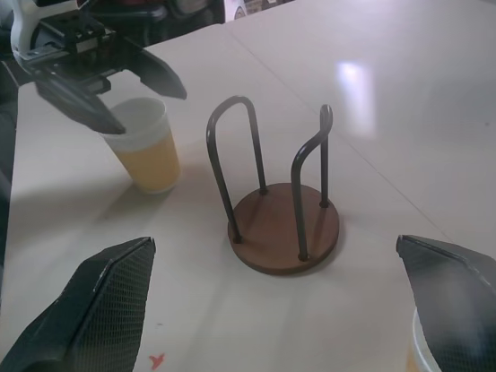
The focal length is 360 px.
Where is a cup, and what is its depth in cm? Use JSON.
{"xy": [144, 148], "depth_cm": 36.4}
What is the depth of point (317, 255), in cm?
30.4
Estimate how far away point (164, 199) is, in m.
0.391
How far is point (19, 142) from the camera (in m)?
0.517
